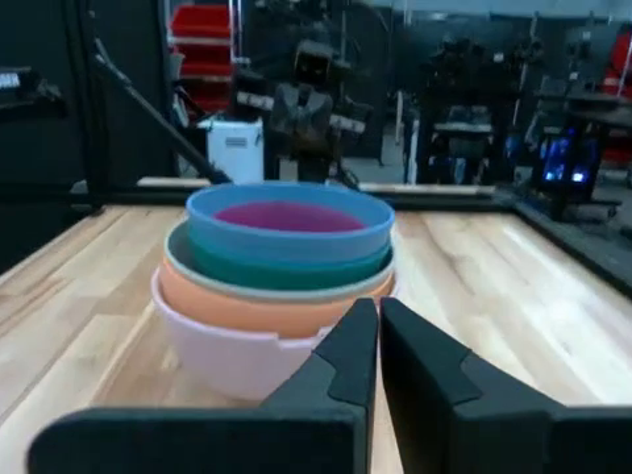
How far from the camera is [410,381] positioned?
3.00 inches

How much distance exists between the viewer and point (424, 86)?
7.950 feet

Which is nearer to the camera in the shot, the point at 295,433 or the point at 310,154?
the point at 295,433

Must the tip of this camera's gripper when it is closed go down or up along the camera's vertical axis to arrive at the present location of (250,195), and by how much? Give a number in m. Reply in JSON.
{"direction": "up", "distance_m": 0.055}

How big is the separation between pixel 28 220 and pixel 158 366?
0.539 m

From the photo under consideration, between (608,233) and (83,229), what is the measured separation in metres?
3.637

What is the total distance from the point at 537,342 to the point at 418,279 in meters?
0.156

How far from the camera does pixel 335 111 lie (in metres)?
0.570

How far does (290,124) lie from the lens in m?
0.505

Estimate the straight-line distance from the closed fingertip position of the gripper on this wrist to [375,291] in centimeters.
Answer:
17.0

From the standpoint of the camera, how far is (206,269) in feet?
0.900

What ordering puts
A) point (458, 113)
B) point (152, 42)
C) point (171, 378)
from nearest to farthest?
point (171, 378)
point (152, 42)
point (458, 113)

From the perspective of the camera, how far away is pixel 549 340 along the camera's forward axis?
0.404 meters

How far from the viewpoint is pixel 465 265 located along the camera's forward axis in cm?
56.1

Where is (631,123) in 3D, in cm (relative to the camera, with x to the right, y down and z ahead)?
(172.1, -62.2, 223.6)

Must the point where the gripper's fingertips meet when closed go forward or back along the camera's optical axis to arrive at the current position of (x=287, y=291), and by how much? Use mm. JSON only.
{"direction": "forward", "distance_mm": 151}

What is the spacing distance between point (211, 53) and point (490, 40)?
7.667 feet

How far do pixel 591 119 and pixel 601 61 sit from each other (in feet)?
3.857

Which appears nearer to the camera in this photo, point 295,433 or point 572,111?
point 295,433

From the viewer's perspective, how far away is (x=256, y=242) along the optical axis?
254 millimetres

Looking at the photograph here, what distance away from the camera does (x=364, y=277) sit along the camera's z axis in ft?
0.903

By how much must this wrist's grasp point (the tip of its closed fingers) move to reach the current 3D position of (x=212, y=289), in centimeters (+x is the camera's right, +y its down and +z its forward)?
(-7.6, 1.1, 14.5)

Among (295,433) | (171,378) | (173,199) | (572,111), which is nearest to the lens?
(295,433)

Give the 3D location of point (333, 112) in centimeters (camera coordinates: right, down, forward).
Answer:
(2.4, -16.5, 56.8)

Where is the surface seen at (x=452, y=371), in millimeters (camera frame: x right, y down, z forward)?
(21, 21, 66)

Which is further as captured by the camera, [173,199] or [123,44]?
[123,44]

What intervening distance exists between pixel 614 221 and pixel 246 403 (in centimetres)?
404.5
